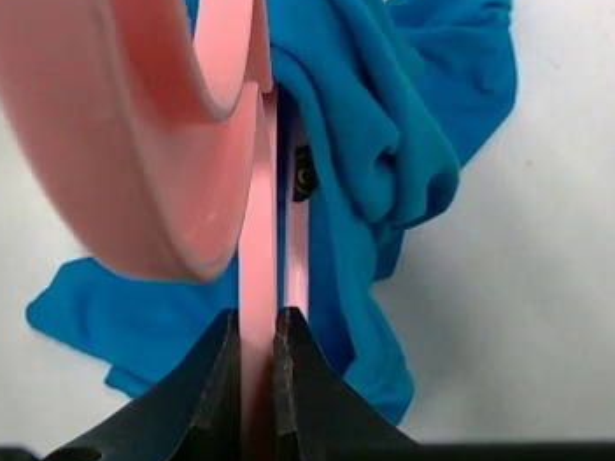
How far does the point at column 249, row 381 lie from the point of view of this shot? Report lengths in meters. The depth is 0.109 m.
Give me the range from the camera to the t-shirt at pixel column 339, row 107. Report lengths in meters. Roughly 0.155 m from the viewpoint.
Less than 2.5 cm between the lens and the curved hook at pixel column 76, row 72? no
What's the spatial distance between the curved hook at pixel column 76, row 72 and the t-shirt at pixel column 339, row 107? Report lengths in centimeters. 11.2 cm
